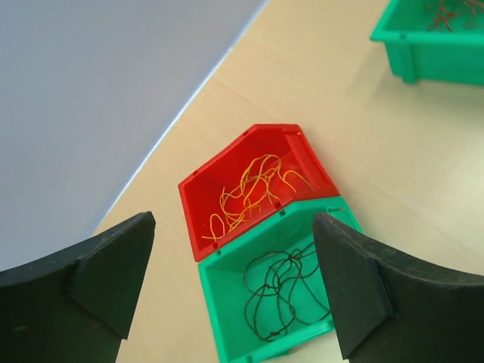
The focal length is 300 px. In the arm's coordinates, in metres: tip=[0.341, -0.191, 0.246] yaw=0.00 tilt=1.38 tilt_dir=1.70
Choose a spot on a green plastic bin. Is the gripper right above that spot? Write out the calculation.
Green plastic bin: at (286, 231)
Going straight down, the gripper lands at: (359, 275)
Gap right in the image ~ -0.062 m
Gap up in the image ~ 0.050 m
Image right, in the arm's axes = (cos(yaw), sin(yaw)) = (cos(0.00), sin(0.00)) = (1.000, 0.000)
Image up, in the arm's axes = (-sin(yaw), cos(yaw)) = (0.000, 1.000)
Move = gap right * image right + gap up * image up = -0.062 * (1.000, 0.000) + 0.050 * (0.000, 1.000) = (-0.062, 0.050) m
Target = tip + move = (0.341, -0.191) + (-0.062, 0.050) = (0.279, -0.141) m
Length of the move = sqrt((-0.062)**2 + 0.050**2) = 0.080 m
Lined up (within 0.02 m)? 0.080 >= 0.02, so no
